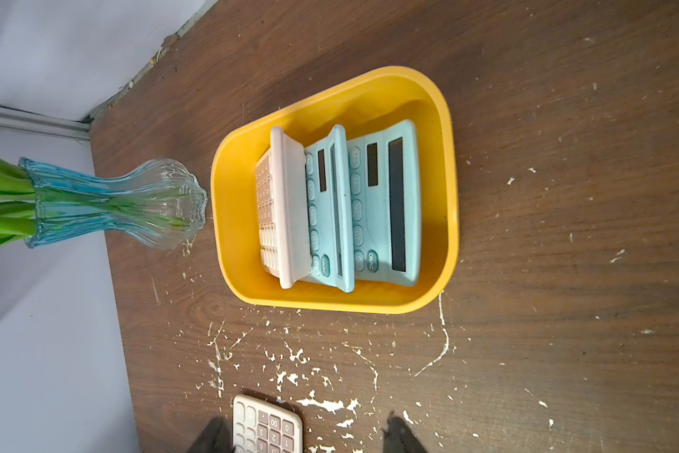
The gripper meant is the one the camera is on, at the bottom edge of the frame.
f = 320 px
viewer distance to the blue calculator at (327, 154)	26 cm.
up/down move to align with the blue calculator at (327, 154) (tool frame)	4 cm up.
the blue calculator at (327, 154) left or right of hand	Right.
